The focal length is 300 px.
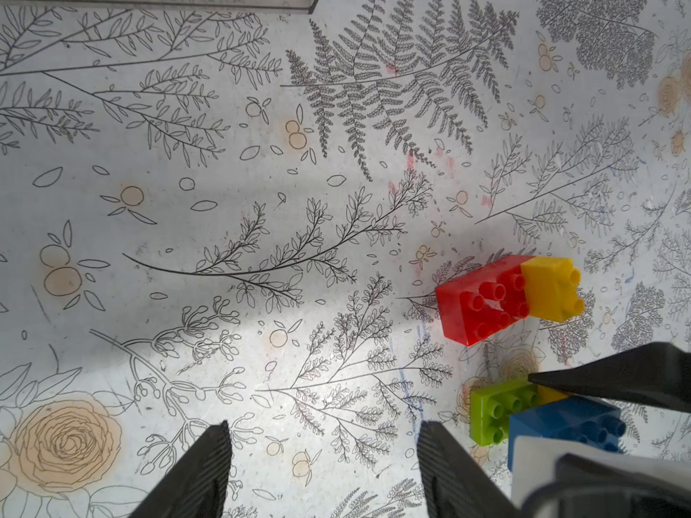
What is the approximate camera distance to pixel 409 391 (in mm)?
189

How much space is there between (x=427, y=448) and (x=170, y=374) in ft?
0.370

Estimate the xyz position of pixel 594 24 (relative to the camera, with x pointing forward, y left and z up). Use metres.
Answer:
(0.235, -0.174, 0.155)

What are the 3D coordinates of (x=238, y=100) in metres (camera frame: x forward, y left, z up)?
(0.140, 0.050, 0.069)

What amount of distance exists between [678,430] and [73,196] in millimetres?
505

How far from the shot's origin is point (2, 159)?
0.347ft

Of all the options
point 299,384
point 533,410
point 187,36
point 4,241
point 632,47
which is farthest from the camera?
point 632,47

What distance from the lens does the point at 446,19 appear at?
7.23 inches

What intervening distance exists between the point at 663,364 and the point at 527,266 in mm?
67

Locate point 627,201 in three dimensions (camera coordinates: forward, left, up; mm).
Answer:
(264, -221, 43)

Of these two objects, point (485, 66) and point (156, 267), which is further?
point (485, 66)

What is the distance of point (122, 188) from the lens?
122 millimetres

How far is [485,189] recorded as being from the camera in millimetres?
204

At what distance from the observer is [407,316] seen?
18.5 centimetres

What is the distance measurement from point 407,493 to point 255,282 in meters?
0.156

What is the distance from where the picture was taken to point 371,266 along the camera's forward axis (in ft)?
0.569

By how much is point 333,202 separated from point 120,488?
0.523ft

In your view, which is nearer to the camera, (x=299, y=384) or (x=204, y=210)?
(x=204, y=210)

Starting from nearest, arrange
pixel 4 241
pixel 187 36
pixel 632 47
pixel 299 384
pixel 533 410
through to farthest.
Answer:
1. pixel 4 241
2. pixel 187 36
3. pixel 299 384
4. pixel 533 410
5. pixel 632 47

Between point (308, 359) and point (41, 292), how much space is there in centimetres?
11.9

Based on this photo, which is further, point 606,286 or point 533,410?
point 606,286

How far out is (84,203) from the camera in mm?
117

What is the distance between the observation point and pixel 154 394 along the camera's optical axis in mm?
131
